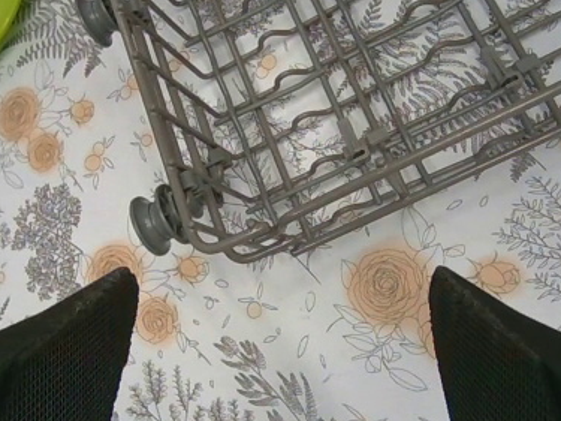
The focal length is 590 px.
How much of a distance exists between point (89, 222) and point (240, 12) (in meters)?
0.167

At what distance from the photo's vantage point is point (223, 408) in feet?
1.093

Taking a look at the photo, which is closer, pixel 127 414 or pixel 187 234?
pixel 187 234

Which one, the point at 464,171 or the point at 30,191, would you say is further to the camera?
the point at 30,191

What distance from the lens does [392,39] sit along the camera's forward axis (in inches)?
13.13

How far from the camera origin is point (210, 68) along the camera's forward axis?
0.372m

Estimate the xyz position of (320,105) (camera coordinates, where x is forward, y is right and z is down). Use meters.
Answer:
(0.343, 0.024, -0.061)

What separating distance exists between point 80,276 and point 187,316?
0.272 ft

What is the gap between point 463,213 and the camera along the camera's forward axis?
1.008 feet

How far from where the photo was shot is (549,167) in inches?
11.69

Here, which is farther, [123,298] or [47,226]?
[47,226]

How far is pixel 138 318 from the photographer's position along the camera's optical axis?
36.1cm

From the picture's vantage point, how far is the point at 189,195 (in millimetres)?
273

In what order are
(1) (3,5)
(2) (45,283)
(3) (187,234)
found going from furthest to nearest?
(1) (3,5) > (2) (45,283) > (3) (187,234)

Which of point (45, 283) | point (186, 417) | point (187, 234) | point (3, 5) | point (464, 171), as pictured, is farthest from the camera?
point (3, 5)

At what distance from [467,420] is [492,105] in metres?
0.230

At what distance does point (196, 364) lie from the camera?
1.125 ft

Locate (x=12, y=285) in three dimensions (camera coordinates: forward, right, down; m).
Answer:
(0.396, -0.180, 0.050)

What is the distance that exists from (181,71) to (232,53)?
3.8cm

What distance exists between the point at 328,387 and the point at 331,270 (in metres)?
0.062

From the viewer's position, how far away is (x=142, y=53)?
11.42 inches

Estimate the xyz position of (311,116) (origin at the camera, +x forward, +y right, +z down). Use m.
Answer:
(0.341, 0.018, -0.055)

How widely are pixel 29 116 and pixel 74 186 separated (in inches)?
2.74
